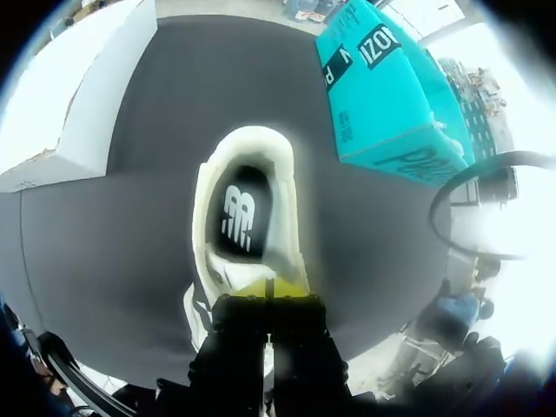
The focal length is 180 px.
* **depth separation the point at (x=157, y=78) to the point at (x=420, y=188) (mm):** 174
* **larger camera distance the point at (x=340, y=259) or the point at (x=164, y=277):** point at (x=340, y=259)
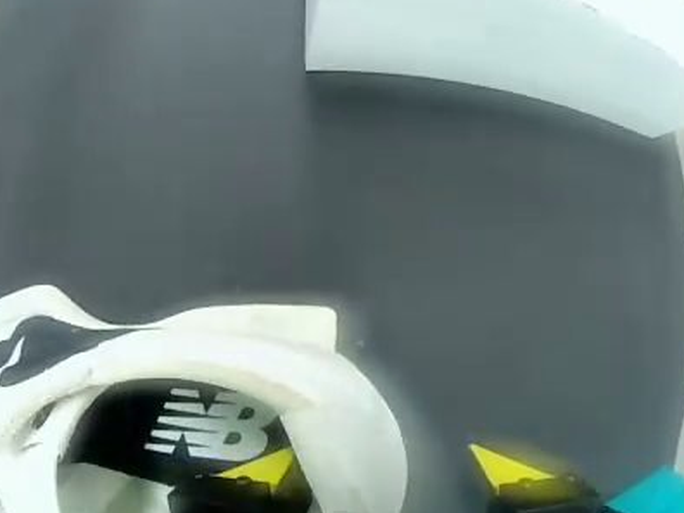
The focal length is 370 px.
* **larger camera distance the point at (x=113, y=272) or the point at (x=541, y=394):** point at (x=541, y=394)
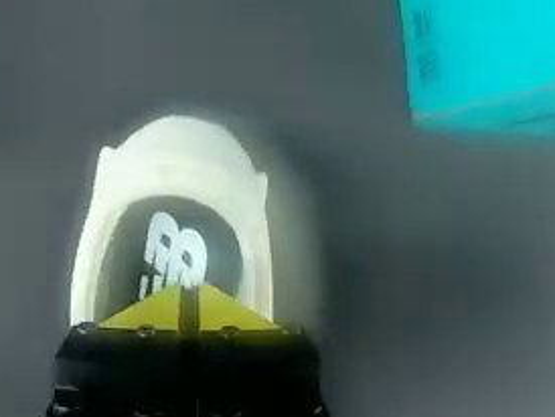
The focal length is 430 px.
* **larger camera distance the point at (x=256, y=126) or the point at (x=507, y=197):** point at (x=507, y=197)
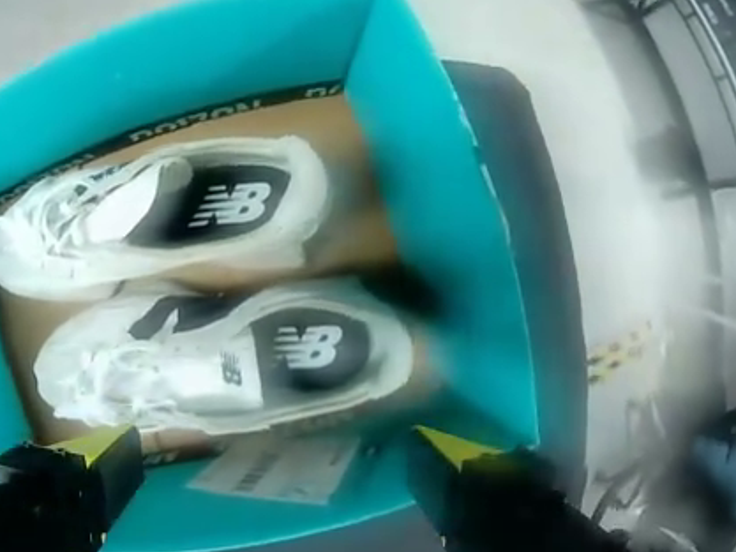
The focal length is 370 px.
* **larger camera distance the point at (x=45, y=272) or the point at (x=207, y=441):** point at (x=207, y=441)
